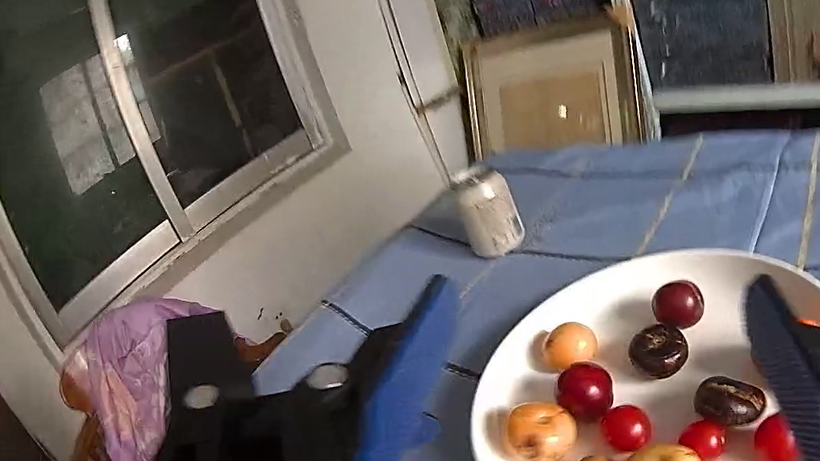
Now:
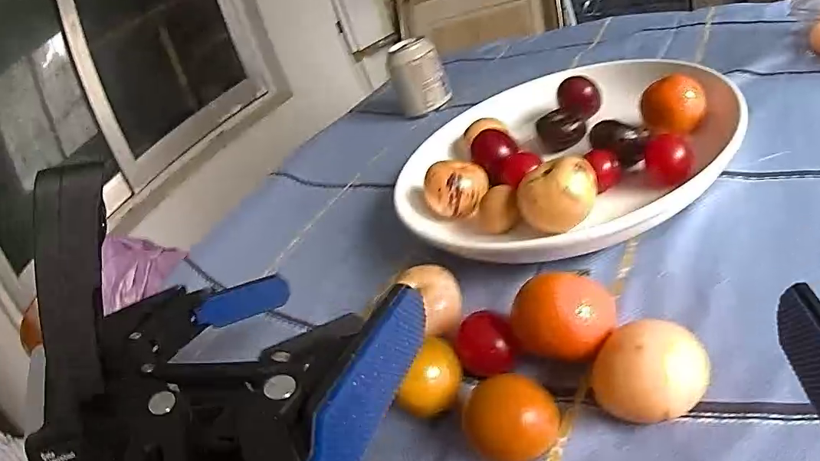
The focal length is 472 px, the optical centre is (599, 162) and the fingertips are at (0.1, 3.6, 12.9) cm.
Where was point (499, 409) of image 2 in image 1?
out of view
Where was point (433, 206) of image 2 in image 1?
[517, 460]
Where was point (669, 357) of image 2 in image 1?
out of view
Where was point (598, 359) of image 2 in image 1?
out of view
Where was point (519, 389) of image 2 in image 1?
out of view
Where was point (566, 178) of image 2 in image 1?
out of view
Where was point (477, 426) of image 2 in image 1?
out of view
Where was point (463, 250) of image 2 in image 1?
out of view
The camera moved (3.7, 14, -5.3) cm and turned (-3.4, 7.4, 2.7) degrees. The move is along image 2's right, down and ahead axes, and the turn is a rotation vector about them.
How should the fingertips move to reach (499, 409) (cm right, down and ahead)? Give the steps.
Same point in image 1: out of view, so can't triangulate
Depth ≈ 15.8 cm
Right of the camera ≈ -3.8 cm
Down from the camera ≈ 9.3 cm
Offset = (right, down, depth) - fingertips = (-3.8, 9.3, 15.8) - (0.1, 3.6, 12.9) = (-3.9, 5.7, 2.9) cm
Between the fingers? no
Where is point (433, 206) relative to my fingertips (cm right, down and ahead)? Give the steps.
Same point in image 1: (517, 460)
Lens distortion: too large to triangulate
Depth ≈ 30.0 cm
Right of the camera ≈ -11.1 cm
Down from the camera ≈ 2.9 cm
Offset = (right, down, depth) - fingertips = (-11.1, 2.9, 30.0) - (0.1, 3.6, 12.9) = (-11.2, -0.7, 17.1) cm
Between the fingers? no
